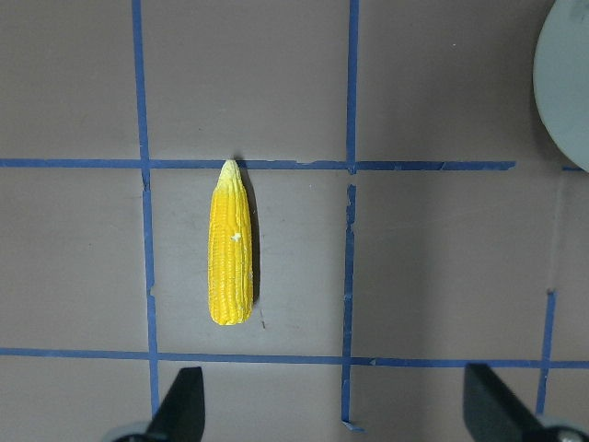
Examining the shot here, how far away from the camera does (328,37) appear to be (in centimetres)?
46.4

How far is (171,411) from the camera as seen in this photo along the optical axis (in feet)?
0.382

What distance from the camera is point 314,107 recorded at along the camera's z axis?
1.565 feet

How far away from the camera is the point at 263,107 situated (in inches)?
18.86

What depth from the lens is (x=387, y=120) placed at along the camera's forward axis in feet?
1.562

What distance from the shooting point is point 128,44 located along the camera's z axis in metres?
0.473

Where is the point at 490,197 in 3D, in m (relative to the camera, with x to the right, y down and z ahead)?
(0.220, -0.026, 0.486)

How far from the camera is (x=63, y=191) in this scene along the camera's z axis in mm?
503

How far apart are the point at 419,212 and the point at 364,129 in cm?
11.4

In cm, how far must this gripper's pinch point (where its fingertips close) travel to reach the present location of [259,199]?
35.2

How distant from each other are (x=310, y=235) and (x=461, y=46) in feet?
0.870

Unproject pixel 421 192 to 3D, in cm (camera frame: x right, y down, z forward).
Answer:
(14.0, -3.1, 48.8)

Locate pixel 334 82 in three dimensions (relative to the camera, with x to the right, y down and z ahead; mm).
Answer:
(40, -153, 472)

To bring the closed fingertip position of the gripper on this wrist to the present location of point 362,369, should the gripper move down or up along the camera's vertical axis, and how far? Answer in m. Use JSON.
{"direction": "down", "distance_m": 0.126}

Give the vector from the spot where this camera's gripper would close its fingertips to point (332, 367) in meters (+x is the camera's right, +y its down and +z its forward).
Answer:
(0.030, 0.124, 0.367)

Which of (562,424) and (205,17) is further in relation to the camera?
(562,424)

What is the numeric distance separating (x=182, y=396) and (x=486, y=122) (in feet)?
1.487

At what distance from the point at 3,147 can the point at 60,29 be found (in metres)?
0.153

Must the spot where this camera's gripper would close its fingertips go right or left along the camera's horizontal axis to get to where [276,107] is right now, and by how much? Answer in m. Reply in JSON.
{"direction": "left", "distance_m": 0.037}

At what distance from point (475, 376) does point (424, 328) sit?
1.310 ft

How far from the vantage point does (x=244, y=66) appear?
0.472 meters

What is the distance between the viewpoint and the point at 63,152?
49.5 centimetres

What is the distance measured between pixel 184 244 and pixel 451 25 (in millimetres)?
387
